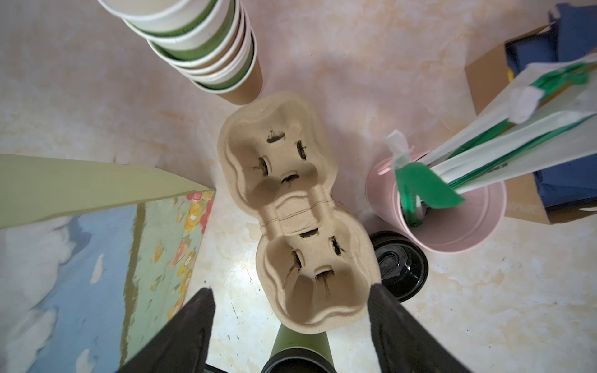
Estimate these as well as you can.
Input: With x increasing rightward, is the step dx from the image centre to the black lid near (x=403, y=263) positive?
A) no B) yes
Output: B
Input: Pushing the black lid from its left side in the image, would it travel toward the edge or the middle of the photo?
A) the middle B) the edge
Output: B
